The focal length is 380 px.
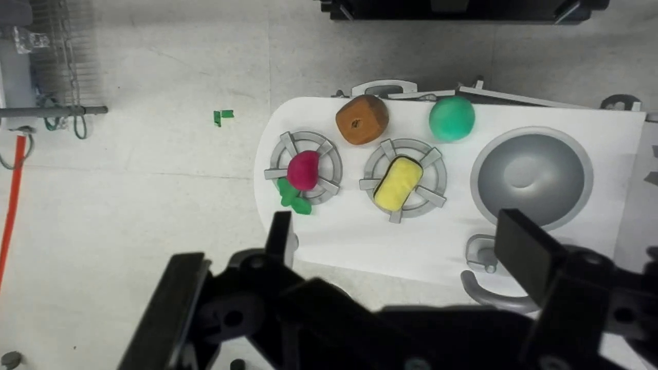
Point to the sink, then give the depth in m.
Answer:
[534,172], 0.575 m

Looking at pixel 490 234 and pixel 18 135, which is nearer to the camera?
pixel 490 234

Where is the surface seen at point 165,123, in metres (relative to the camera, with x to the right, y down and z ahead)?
(-0.557, -0.215, 1.272)

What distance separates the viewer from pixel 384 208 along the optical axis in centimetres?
64.3

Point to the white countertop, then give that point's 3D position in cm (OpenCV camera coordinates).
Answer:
[360, 238], at (5.2, 9.3, 67.2)

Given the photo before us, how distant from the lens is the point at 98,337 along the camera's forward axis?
1558 mm

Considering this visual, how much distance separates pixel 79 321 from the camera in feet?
5.152

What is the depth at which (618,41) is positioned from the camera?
89.2 cm

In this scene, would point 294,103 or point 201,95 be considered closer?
point 294,103

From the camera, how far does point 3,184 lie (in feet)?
5.078

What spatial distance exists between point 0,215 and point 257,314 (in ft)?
6.582

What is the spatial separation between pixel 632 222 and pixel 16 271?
209.2cm

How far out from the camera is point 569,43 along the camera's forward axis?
920 mm

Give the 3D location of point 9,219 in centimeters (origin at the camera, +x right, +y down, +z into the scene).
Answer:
(-132.7, 13.4, 155.8)

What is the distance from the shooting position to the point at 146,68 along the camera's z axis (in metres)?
1.248

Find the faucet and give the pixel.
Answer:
(496, 299)

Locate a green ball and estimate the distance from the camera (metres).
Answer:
[452, 118], 0.549 metres

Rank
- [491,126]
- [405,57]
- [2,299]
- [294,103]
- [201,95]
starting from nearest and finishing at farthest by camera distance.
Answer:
[491,126], [294,103], [405,57], [201,95], [2,299]

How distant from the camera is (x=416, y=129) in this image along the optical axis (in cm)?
60.6

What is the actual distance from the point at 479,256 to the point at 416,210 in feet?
0.400

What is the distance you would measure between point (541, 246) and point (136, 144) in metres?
1.417
